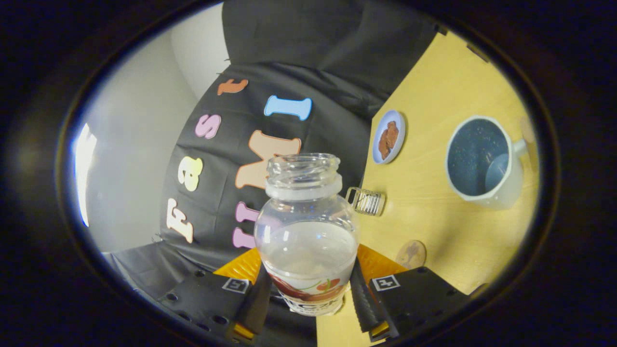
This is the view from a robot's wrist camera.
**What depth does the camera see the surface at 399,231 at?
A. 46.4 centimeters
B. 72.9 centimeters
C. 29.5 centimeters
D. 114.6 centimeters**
C. 29.5 centimeters

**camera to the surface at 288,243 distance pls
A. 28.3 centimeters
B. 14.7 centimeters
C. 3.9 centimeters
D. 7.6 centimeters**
D. 7.6 centimeters

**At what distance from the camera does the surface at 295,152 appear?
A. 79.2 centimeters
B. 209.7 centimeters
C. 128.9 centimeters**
A. 79.2 centimeters

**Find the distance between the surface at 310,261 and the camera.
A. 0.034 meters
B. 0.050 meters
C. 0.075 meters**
C. 0.075 meters

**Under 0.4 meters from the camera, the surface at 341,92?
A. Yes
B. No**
B. No

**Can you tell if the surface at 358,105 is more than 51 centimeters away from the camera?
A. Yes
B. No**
A. Yes

